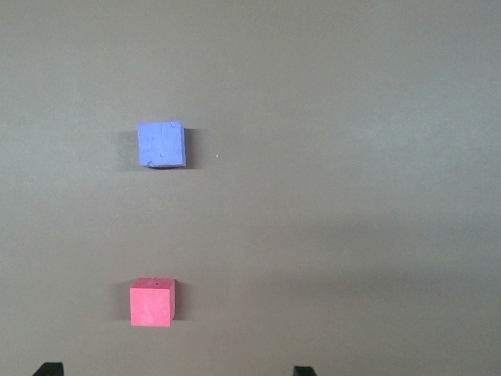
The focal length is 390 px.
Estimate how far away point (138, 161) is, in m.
0.604
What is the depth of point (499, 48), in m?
0.556
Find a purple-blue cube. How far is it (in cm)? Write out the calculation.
Pixel: (161, 139)
Opposite edges: (138, 146), (184, 143)
Size in pixels = sqrt((184 - 138)^2 + (146 - 143)^2) = 46 px
Actual size: about 6.5 cm
Distance = focal length * actual size / size in pixels = 390 * 6.5 / 46 = 55.1 cm
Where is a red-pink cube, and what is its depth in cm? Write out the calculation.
Pixel: (152, 297)
Opposite edges: (152, 278), (152, 326)
Size in pixels = 326 - 278 = 48 px
Actual size: about 7.5 cm
Distance = focal length * actual size / size in pixels = 390 * 7.5 / 48 = 60.9 cm
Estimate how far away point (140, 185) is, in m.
0.610
